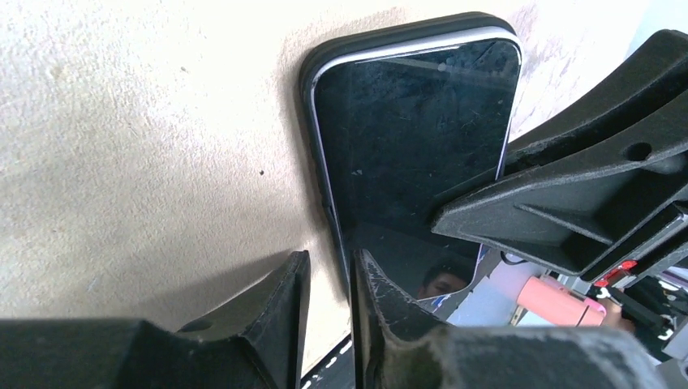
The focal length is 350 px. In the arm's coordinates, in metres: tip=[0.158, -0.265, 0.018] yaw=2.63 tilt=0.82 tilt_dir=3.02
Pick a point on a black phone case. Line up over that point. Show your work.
Black phone case: at (469, 20)
Going straight down, the gripper lands at: (309, 241)
Gap right in the image ≈ 0.037 m
Gap up in the image ≈ 0.090 m
Image right, in the arm's axes = (cos(yaw), sin(yaw)) = (cos(2.63), sin(2.63)) = (-0.872, 0.490)
Image up, in the arm's axes = (-sin(yaw), cos(yaw)) = (-0.490, -0.872)
Move = gap right * image right + gap up * image up = 0.037 * (-0.872, 0.490) + 0.090 * (-0.490, -0.872) = (-0.076, -0.060) m
Target = tip + move = (0.158, -0.265) + (-0.076, -0.060) = (0.082, -0.325) m
Length of the move = sqrt((-0.076)^2 + (-0.060)^2) = 0.097 m
Lined up before the move (within 0.02 m)? 0.097 >= 0.02, so no
